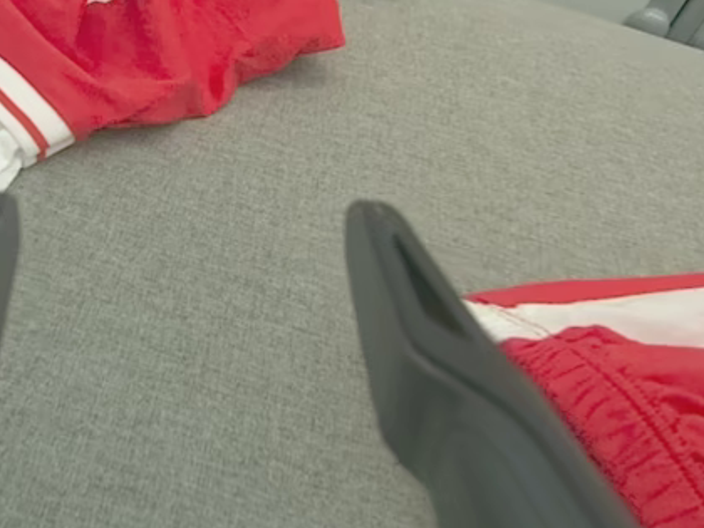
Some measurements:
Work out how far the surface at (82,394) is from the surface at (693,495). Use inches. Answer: 5.8 in
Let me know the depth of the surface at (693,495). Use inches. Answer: The depth is 8.0 in.
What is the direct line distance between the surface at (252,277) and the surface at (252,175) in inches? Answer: It's about 1.8 in.
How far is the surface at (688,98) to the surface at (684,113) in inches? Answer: roughly 0.9 in
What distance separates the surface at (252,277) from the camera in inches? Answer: About 10.4 in.
